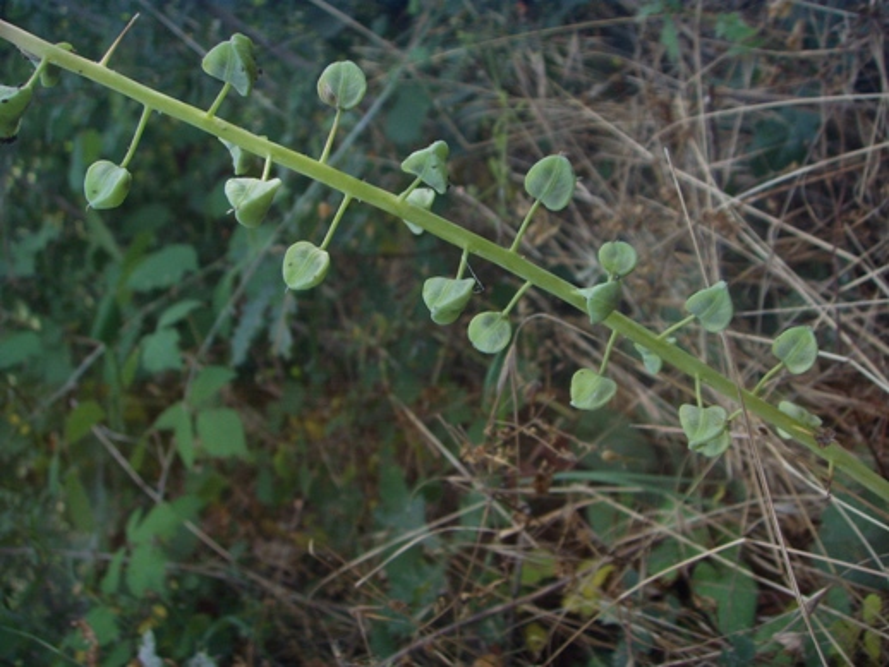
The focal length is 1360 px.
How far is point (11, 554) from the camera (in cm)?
53.7
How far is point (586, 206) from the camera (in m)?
0.61
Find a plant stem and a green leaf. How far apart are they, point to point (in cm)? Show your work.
Plant stem: pixel (136, 136), depth ≈ 34.0 cm
Green leaf: pixel (163, 268), depth ≈ 60.9 cm
Difference across the image ≈ 5.2 cm
Depth difference = 60.9 - 34.0 = 26.9 cm
Distance = √(difference across the image² + depth difference²) = √(5.2² + 26.9²) = 27.4 cm
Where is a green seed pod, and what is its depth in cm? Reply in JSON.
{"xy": [234, 62], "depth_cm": 34.7}
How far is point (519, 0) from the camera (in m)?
0.57
